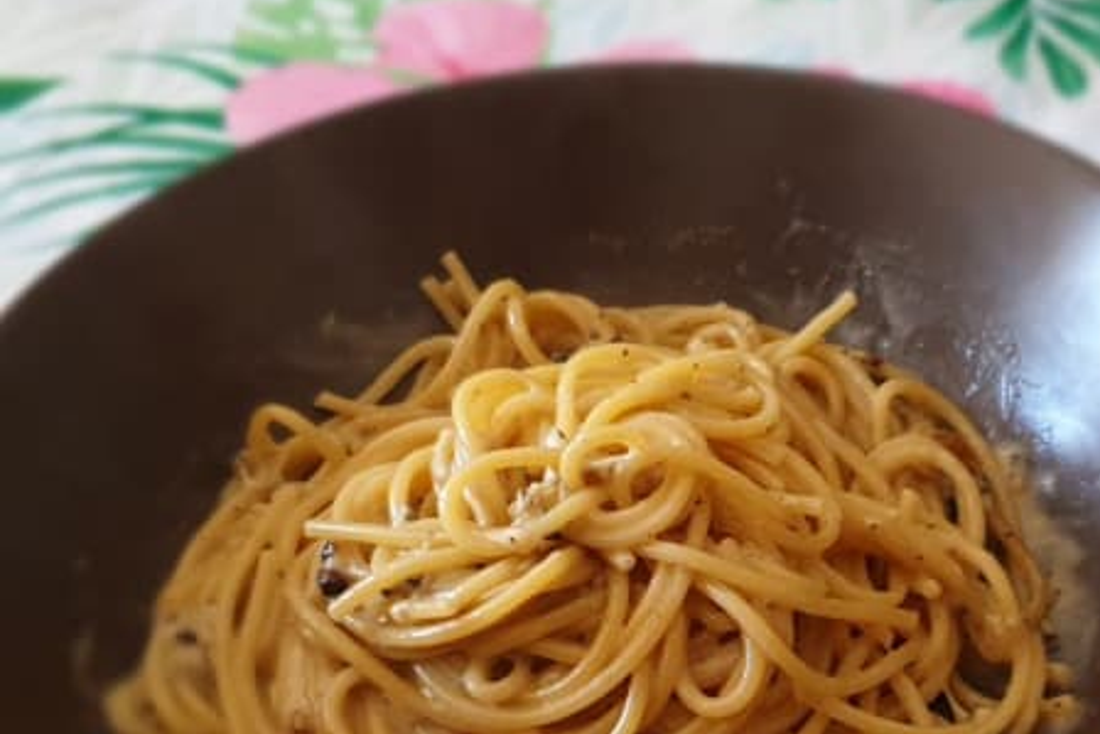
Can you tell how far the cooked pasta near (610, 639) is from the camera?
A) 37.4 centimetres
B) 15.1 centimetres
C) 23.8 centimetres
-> A
